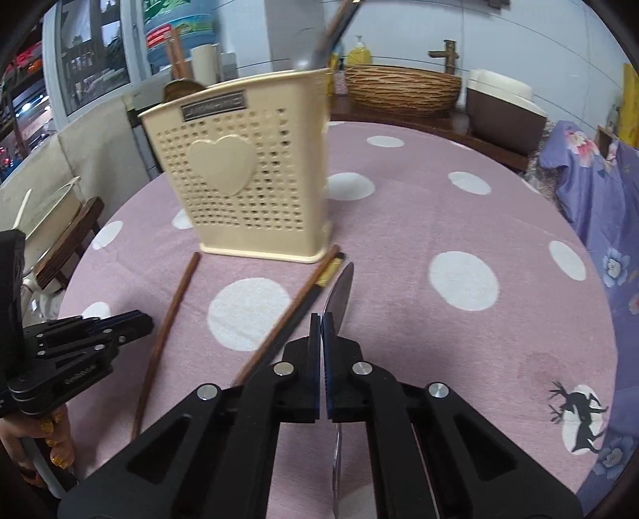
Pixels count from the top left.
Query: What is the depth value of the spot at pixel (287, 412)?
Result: The depth is 6.5 cm.
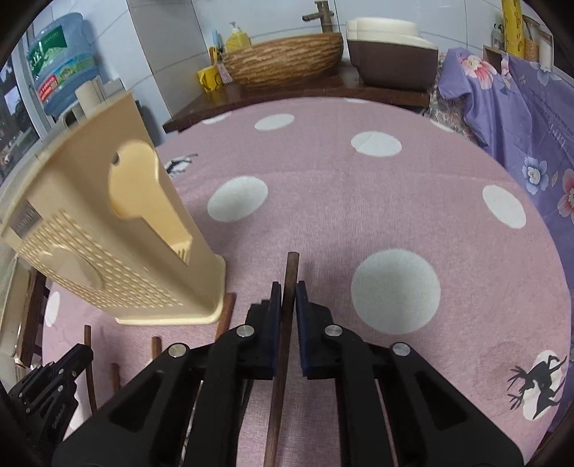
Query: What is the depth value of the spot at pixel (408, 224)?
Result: The depth is 17.5 cm.
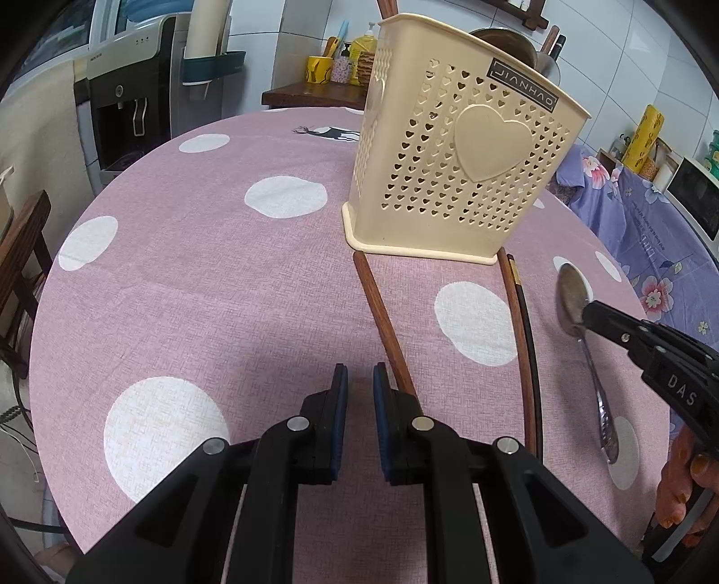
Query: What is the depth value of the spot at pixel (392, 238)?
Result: The depth is 18.6 cm.
